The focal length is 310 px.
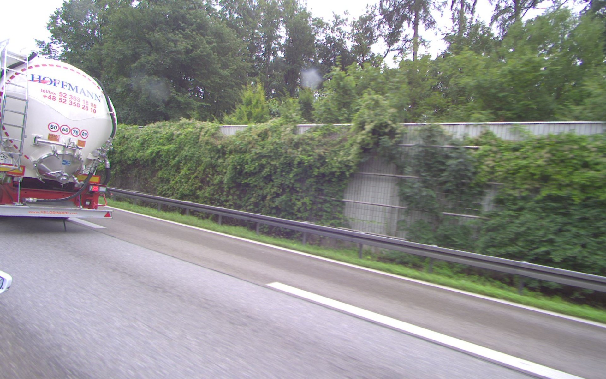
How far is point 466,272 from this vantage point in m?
9.43

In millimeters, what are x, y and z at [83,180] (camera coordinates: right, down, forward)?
(-4536, -341, 6395)

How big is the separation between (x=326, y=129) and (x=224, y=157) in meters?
5.04

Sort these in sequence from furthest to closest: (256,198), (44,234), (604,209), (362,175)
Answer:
(256,198), (362,175), (604,209), (44,234)

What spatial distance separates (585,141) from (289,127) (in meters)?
9.39

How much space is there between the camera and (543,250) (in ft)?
25.7

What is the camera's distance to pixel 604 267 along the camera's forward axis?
737cm

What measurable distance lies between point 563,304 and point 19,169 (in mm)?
11178

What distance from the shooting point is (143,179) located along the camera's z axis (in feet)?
57.9

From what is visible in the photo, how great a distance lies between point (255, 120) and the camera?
15.7 m

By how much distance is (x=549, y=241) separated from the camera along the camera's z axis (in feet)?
26.9

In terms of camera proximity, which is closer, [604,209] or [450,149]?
[604,209]

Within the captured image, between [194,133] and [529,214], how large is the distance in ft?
45.2

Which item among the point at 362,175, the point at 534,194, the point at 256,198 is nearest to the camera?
the point at 534,194

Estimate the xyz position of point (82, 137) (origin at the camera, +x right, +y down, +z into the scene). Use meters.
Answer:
(-4.51, -1.17, 6.32)

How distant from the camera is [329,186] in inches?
467

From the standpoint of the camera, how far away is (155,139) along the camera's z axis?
54.4 ft

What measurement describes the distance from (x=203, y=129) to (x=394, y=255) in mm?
10640

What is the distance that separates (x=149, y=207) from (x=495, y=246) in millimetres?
16375

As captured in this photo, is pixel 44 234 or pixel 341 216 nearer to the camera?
pixel 44 234

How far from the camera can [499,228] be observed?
923 centimetres

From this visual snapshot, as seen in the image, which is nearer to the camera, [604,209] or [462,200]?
[604,209]

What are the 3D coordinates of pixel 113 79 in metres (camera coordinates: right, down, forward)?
(-4.22, -2.51, 6.87)
